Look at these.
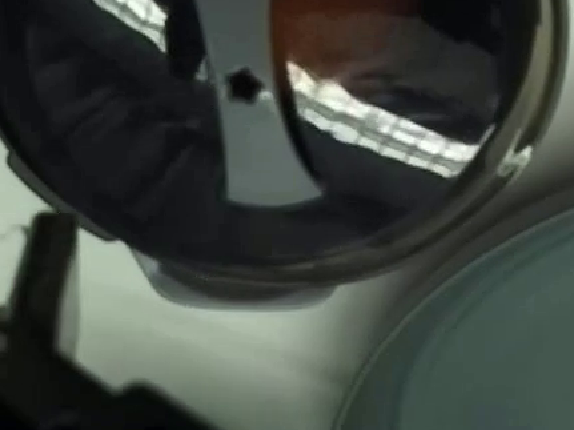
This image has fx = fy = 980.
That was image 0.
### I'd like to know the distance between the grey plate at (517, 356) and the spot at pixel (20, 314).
25.1 centimetres

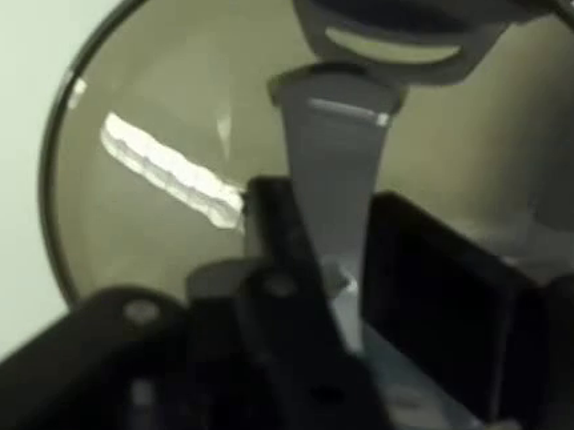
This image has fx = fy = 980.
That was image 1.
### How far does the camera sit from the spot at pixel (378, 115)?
18.3 centimetres

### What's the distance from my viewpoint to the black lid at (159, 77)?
18.5 centimetres

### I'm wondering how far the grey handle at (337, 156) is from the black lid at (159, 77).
3.7 centimetres

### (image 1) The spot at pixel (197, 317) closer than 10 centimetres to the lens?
no

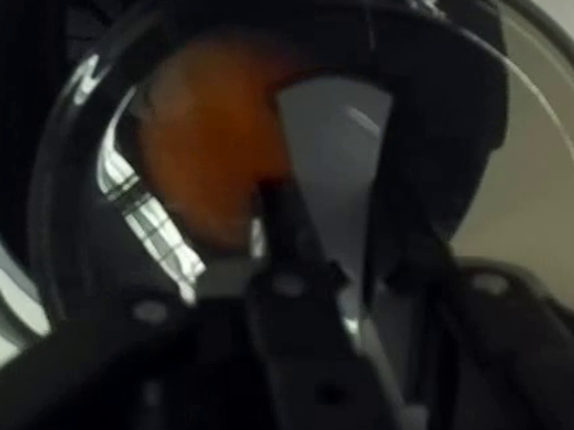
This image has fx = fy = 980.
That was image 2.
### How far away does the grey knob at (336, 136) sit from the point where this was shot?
17.6 centimetres

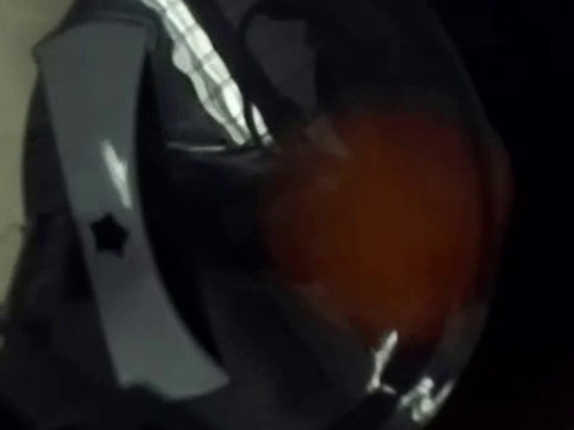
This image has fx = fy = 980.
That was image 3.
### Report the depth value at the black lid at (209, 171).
16.2 centimetres

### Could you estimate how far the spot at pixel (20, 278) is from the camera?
13.2 centimetres

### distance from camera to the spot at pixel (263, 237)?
16.5 centimetres

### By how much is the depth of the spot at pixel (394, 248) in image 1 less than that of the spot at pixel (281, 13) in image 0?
2.8 centimetres

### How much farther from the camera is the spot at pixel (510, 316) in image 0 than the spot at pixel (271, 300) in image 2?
20.9 centimetres

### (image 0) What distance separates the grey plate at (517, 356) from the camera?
34.7 centimetres

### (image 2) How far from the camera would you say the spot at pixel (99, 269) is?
18.6 centimetres

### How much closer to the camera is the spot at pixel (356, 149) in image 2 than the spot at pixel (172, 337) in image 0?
17.6 centimetres

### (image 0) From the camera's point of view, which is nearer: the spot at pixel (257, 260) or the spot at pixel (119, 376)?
the spot at pixel (257, 260)

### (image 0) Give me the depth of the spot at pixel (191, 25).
18.5 centimetres

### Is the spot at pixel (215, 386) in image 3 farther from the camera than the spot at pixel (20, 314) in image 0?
yes

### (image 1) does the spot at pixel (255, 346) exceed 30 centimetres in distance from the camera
no

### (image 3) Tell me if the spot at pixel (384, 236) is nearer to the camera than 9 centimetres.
no

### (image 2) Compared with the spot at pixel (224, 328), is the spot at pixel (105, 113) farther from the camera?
yes

